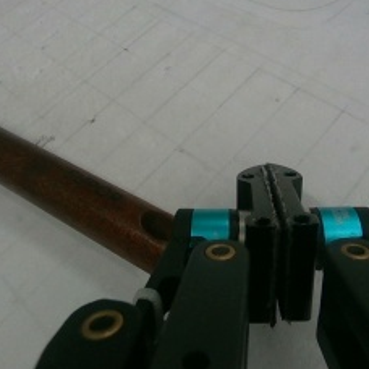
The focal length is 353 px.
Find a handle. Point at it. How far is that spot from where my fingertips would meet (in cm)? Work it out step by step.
Where the fingertips would meet: at (257, 202), depth ≈ 11.2 cm
Handle: at (39, 186), depth ≈ 11.2 cm
Ahead = object depth - fingertip depth = 11.2 - 11.2 = 0.0 cm
Right of the fingertips ≈ -7.0 cm
Down from the fingertips ≈ -0.5 cm
Distance = sqrt(ahead^2 + right^2 + down^2) = sqrt(0.0^2 + (-7.0)^2 + (-0.5)^2) = 7.0 cm
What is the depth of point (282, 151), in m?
0.124
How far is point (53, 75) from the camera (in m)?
0.157
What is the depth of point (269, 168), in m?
0.096
